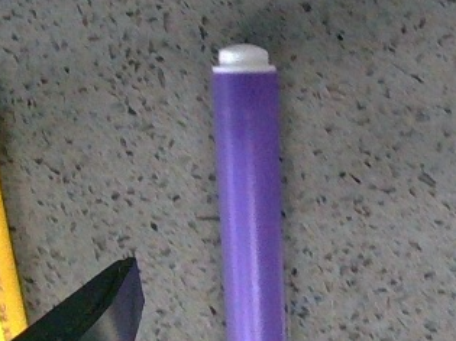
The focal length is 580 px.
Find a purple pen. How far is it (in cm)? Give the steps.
Position in the image: (245, 80)
Opposite edges: (224, 273), (282, 271)
Size in the image = √((282 − 224)² + (273 − 271)²) = 58 px
Actual size ≈ 1.4 cm
Depth = focal length × actual size ÷ size in the image = 580 × 1.4 ÷ 58 = 14.0 cm
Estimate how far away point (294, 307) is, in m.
0.15
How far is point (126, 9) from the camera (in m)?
0.14
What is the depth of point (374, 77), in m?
0.14
